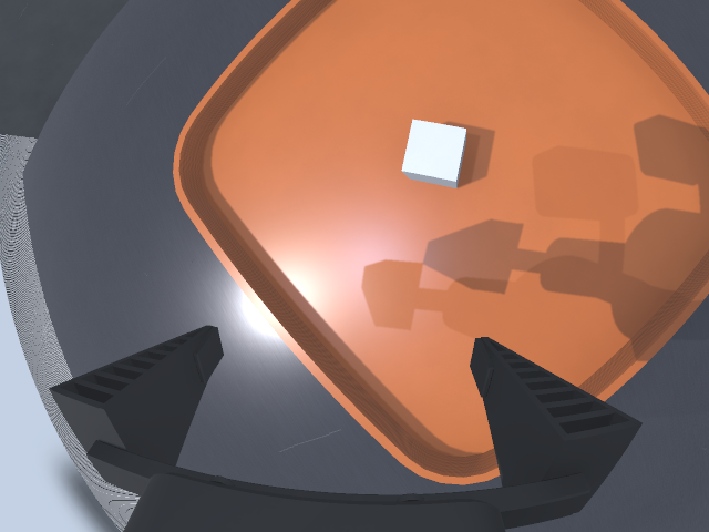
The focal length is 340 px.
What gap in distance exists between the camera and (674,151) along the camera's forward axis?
0.136 metres

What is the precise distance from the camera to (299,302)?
0.725 ft

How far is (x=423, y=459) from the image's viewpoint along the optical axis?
19.2 cm

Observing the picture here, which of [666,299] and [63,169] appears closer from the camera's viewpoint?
[666,299]

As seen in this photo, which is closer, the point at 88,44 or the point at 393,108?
the point at 393,108

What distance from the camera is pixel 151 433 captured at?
0.229ft

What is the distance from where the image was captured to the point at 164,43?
0.249 m

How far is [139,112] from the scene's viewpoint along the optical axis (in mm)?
263

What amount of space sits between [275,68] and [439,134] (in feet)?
0.447

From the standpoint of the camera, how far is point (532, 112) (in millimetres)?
165

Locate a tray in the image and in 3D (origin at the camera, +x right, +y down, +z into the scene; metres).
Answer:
(507, 254), at (0.086, -0.007, 0.179)

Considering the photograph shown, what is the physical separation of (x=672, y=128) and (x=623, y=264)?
0.100 m

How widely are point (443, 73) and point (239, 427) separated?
30.4 cm

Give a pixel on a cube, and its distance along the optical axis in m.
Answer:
[434,153], 0.159 m

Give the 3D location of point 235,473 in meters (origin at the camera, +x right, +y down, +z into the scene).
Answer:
(-0.117, 0.194, 0.268)

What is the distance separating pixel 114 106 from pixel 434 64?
326 millimetres

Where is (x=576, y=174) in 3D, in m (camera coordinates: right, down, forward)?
(0.126, -0.053, 0.161)

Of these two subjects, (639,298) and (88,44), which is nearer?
(639,298)

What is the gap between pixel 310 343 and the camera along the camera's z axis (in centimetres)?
21.0
